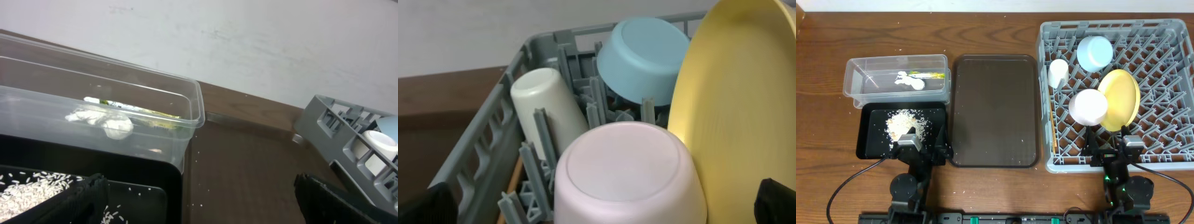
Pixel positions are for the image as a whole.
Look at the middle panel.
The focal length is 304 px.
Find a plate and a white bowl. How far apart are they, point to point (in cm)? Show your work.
Plate: pixel (763, 108), depth ≈ 18.5 cm
White bowl: pixel (625, 192), depth ≈ 19.1 cm
Offset across the image ≈ 9.9 cm
Depth offset = 19.1 - 18.5 = 0.6 cm
Distance = sqrt(offset across the image^2 + depth offset^2) = sqrt(9.9^2 + 0.6^2) = 9.9 cm
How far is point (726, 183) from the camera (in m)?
0.214
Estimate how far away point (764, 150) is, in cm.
17.8
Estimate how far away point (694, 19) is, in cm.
46.5
